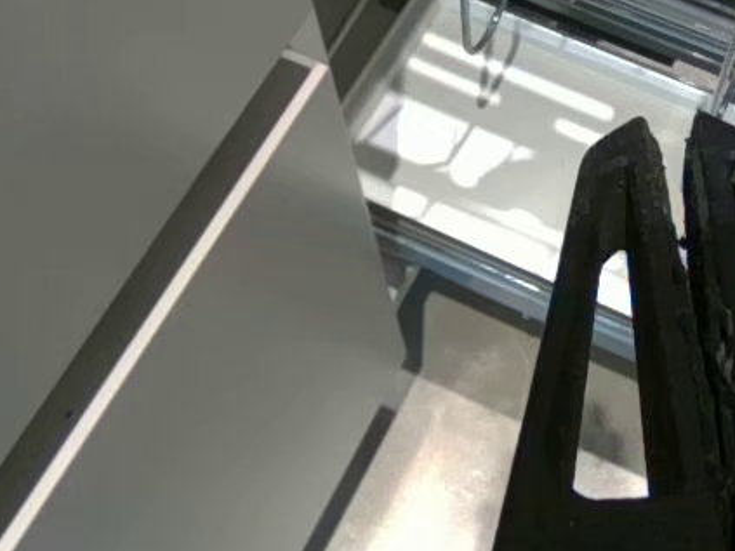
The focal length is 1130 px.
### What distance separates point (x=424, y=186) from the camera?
71.8 centimetres

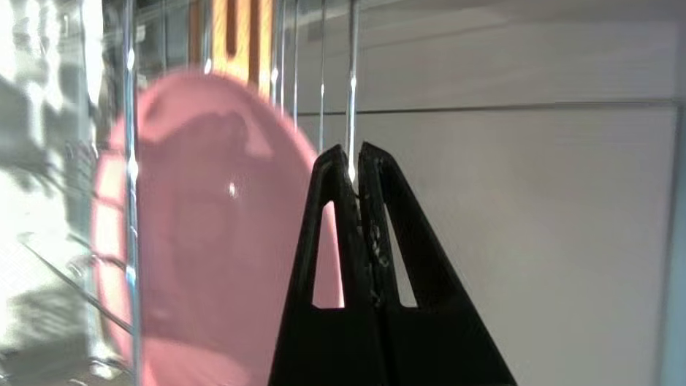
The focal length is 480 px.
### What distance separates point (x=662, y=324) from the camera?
32.6 centimetres

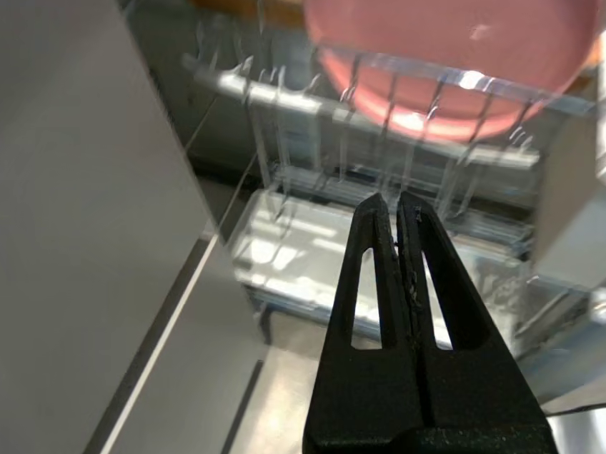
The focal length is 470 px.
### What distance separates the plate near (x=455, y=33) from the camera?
34.9 centimetres

